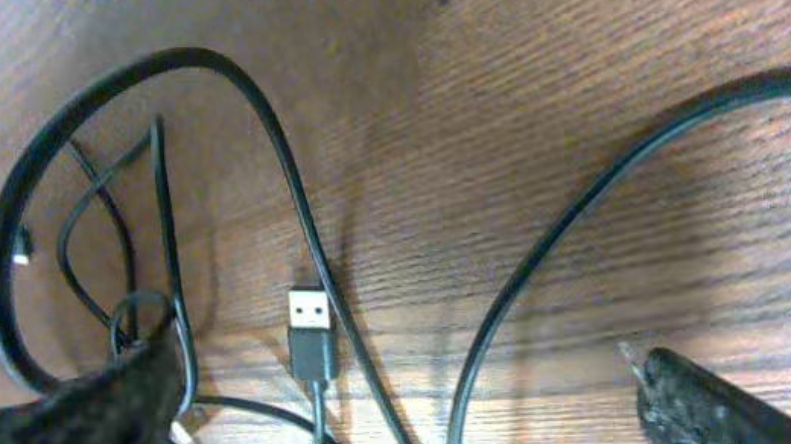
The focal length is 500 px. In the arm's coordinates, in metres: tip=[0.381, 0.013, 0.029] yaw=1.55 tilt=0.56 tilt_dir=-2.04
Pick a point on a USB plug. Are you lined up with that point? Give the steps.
USB plug: at (312, 327)
Spot straight below the gripper: (487, 299)
Offset right in the picture ≈ -0.057 m
Offset up in the picture ≈ -0.020 m
Picture right, in the arm's axes = (cos(yaw), sin(yaw)) = (cos(1.55), sin(1.55)) = (0.021, 1.000)
Picture up, in the arm's axes = (-sin(yaw), cos(yaw)) = (-1.000, 0.021)
Move = offset right · picture right + offset up · picture up = -0.057 · (0.021, 1.000) + (-0.020) · (-1.000, 0.021) = (0.019, -0.057) m
New position = tip + move = (0.381, 0.013) + (0.019, -0.057) = (0.400, -0.044) m
Length of the move = √(0.019² + (-0.057)²) = 0.060 m
Lined up (within 0.02 m)? 0.060 ≥ 0.02, so no
